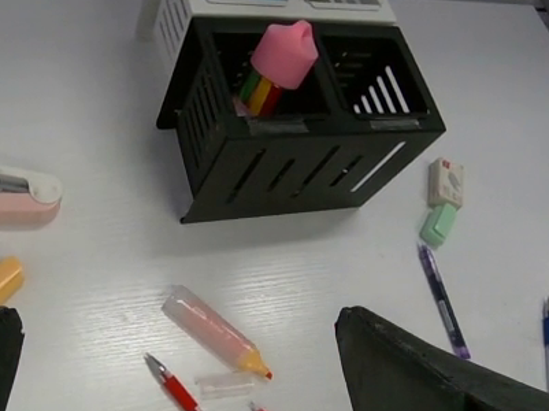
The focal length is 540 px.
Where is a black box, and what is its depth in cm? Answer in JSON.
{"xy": [345, 133], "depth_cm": 38.5}
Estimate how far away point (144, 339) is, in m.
0.415
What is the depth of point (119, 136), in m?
0.484
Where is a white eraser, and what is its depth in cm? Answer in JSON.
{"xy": [445, 174], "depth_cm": 55.7}
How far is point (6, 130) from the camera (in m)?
0.455
